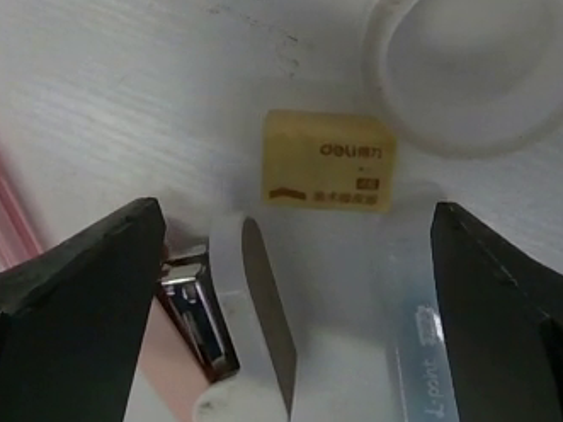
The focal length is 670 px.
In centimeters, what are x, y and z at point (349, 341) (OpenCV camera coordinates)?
(2.0, 3.8, 20.3)

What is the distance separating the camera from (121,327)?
0.13 m

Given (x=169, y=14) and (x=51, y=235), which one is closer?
(x=169, y=14)

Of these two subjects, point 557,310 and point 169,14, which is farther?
point 169,14

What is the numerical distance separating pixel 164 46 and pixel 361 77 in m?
0.05

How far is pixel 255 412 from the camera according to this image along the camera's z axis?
184 millimetres

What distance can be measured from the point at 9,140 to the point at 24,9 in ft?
0.12

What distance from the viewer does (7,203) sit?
18.0 cm

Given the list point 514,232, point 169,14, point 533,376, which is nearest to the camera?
point 533,376

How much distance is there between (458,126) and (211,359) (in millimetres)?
87

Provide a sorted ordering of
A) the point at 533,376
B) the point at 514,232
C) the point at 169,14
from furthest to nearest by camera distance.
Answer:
the point at 514,232, the point at 169,14, the point at 533,376

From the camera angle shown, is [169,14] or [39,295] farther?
[169,14]

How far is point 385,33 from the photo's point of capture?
154mm

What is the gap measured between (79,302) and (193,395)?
87mm

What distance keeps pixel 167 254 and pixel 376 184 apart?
6.1 cm

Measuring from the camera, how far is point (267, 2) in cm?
15.3

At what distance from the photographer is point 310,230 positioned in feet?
0.60

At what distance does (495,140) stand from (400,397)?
80 mm

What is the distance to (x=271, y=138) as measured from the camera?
159 mm

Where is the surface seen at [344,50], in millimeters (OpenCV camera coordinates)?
(15, -39, 157)

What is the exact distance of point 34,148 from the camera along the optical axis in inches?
6.95

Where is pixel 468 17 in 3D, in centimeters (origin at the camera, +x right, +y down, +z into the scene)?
(4.4, -4.5, 15.1)

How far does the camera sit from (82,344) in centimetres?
10.8
